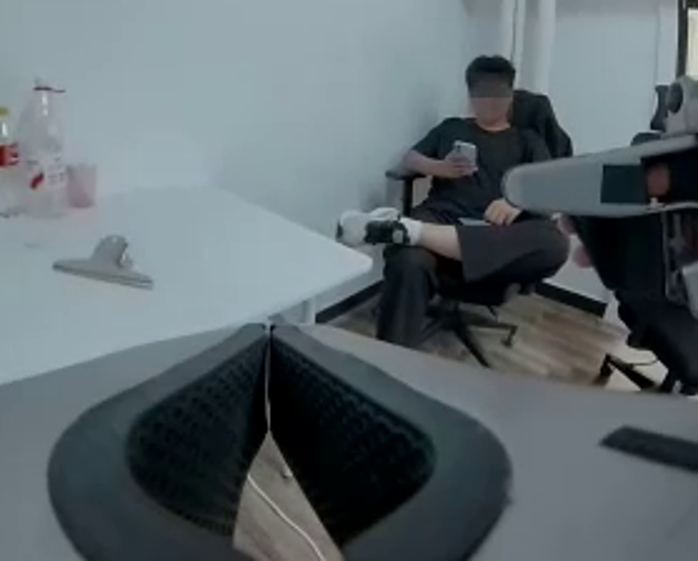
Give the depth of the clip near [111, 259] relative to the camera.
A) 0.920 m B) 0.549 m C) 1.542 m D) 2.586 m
B
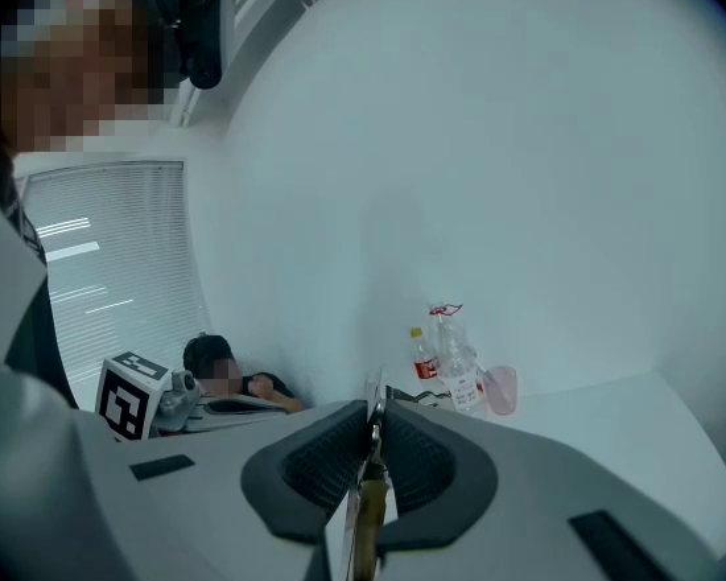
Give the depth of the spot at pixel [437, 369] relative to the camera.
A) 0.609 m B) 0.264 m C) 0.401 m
C
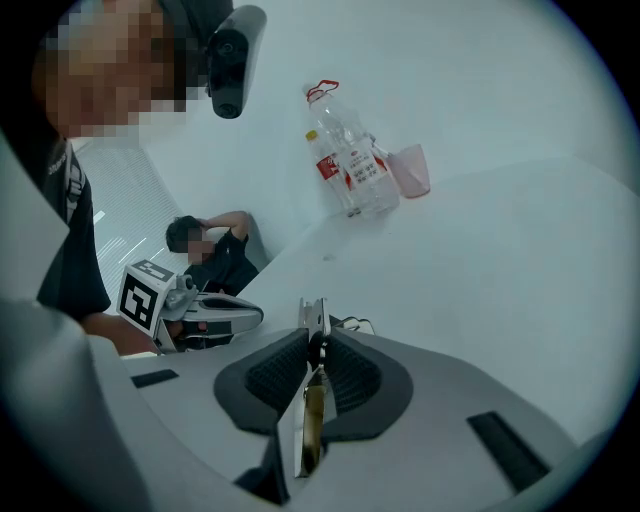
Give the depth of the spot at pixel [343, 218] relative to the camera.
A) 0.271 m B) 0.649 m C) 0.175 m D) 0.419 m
D
